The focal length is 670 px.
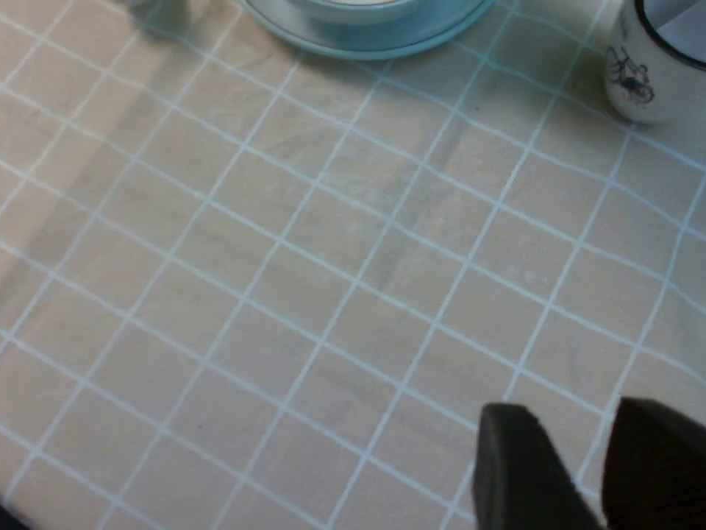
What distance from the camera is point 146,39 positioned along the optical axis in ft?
1.31

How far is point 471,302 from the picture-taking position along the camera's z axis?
0.36 metres

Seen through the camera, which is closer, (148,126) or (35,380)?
(35,380)

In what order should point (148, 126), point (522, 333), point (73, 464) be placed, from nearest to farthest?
point (73, 464) → point (522, 333) → point (148, 126)

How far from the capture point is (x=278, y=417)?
33.4cm

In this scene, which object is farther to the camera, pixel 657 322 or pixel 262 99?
pixel 262 99

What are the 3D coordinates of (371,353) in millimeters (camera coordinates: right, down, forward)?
(9, 46, 347)

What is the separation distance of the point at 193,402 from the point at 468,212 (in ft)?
0.59

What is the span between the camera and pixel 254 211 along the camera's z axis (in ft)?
1.21

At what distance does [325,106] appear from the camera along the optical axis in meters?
0.39

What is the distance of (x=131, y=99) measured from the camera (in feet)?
1.27

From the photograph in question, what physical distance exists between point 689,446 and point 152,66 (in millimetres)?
370

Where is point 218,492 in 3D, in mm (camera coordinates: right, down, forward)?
(-66, 111, 322)

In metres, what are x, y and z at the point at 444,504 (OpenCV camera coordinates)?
(0.045, 0.117, 0.326)

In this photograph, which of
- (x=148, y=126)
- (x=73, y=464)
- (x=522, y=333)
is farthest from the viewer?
(x=148, y=126)

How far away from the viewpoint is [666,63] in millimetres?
328

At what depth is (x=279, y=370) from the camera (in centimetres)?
34.2

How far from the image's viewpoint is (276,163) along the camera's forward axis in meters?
0.38

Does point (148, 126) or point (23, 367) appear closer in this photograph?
point (23, 367)

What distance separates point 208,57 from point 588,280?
0.25m

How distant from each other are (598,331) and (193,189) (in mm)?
232

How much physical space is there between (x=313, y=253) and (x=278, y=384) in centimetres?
7.3

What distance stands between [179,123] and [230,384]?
155mm
